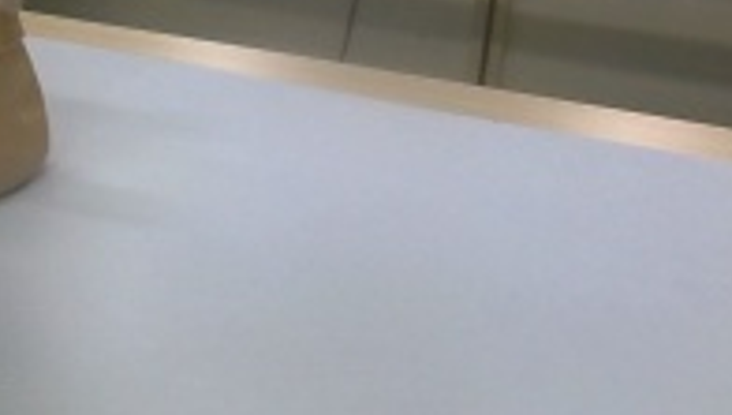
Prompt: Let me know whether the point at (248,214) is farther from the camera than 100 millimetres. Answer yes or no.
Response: yes

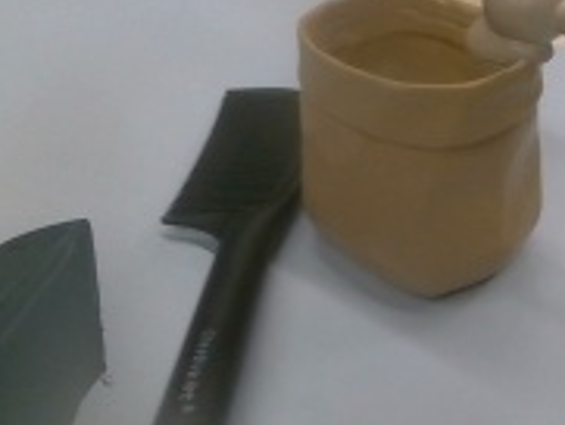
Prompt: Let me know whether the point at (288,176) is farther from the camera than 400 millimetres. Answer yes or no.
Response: no

